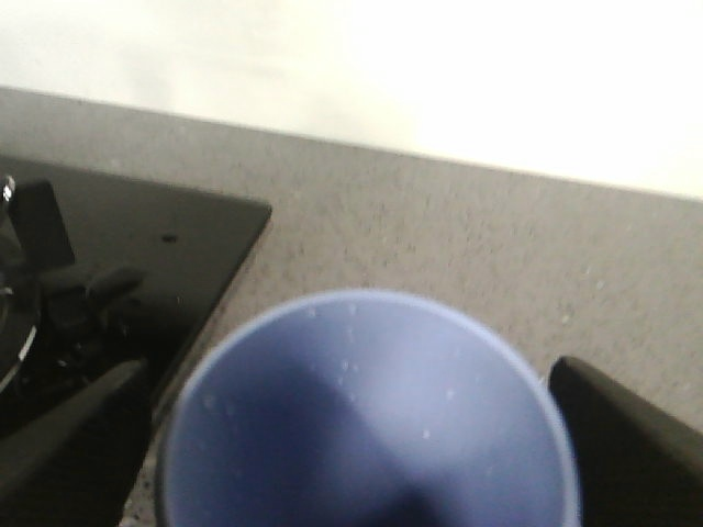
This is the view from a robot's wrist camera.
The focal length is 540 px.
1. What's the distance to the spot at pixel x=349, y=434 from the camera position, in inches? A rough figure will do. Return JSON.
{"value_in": 5}
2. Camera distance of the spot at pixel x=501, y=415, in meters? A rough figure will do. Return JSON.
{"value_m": 0.10}
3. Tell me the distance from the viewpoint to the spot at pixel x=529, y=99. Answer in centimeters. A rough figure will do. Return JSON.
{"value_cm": 38}
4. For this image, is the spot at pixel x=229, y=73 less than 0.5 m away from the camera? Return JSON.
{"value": true}
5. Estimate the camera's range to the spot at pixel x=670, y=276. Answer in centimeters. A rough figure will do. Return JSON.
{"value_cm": 34}
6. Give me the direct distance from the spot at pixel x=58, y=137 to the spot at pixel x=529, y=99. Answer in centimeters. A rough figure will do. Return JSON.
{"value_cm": 35}
